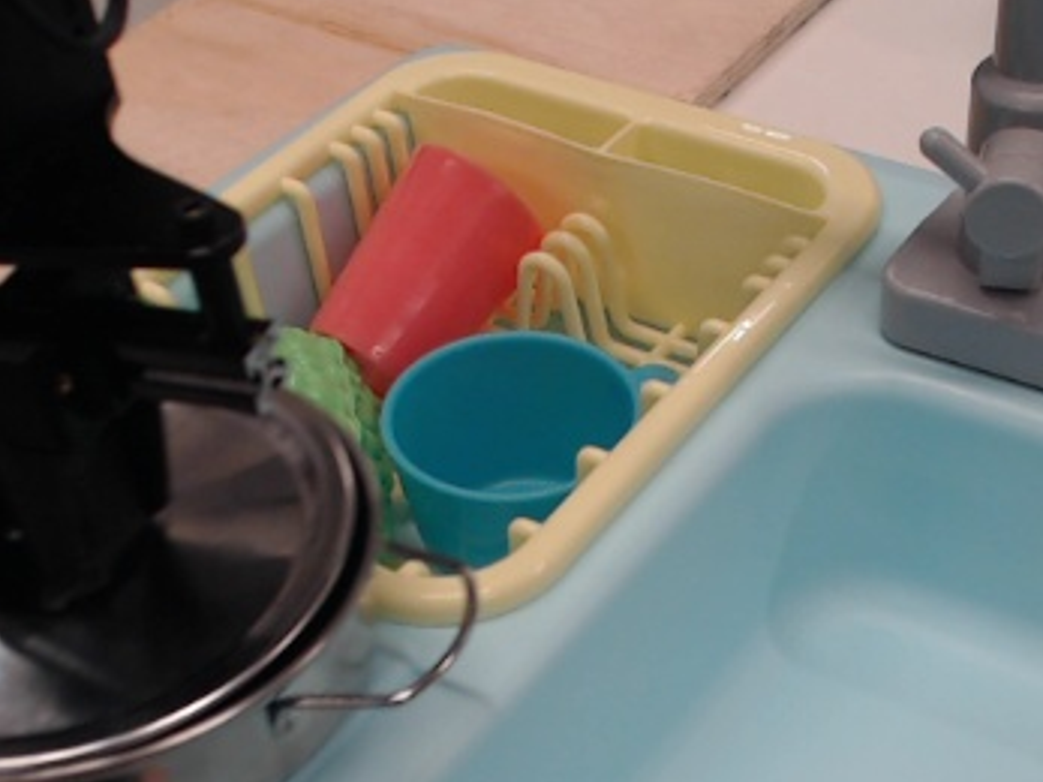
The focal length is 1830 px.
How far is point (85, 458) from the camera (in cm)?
27.2
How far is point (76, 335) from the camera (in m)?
0.265
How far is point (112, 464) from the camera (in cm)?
29.5
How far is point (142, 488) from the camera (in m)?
0.304
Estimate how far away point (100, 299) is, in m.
0.269
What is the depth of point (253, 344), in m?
0.262
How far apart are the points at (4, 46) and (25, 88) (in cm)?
0.7
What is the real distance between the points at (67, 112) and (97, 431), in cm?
4.7
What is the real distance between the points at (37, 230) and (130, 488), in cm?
5.9
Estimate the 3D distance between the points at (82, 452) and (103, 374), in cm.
1.2
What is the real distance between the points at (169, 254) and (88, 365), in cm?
3.0
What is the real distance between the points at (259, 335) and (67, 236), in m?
0.029
